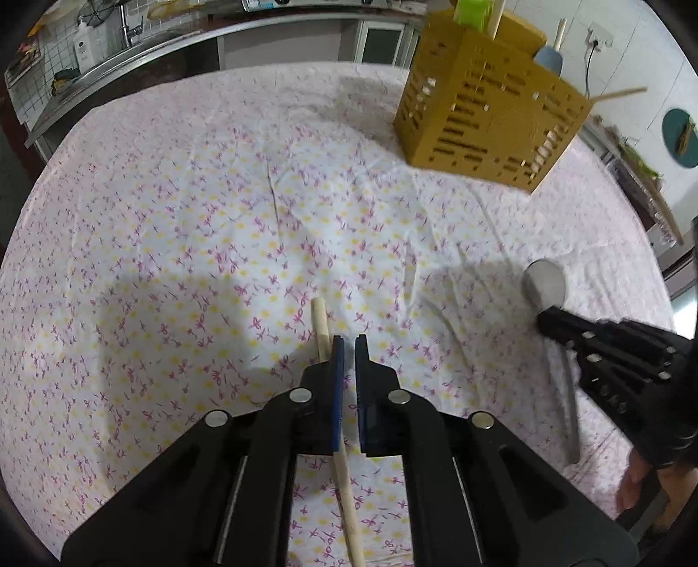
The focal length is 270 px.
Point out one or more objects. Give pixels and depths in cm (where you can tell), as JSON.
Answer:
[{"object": "soap bottle", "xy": [82, 42]}, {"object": "wooden chopstick", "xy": [320, 325], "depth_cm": 14.0}, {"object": "floral tablecloth", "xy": [174, 217], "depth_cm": 15.1}]

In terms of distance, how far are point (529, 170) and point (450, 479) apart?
0.892 ft

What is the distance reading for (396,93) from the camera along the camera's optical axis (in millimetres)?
269

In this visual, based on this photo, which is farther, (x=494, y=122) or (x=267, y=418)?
(x=494, y=122)

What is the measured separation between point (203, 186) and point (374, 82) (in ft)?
0.831

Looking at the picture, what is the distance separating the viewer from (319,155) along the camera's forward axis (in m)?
0.195

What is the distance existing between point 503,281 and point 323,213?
136 millimetres

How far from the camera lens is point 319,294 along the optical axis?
0.147 meters

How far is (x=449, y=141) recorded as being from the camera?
0.613ft

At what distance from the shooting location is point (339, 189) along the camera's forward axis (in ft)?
0.598

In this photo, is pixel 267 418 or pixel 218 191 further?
pixel 218 191

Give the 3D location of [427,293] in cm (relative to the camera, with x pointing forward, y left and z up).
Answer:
(15.8, -4.7, -0.9)

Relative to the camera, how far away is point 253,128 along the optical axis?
0.659 ft

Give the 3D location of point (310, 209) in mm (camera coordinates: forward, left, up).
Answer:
(170, 25, 45)

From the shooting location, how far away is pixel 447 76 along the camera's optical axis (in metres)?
0.135

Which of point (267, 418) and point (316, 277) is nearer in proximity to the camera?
point (267, 418)

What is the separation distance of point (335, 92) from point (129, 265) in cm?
26.1

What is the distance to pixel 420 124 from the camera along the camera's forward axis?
0.184 metres
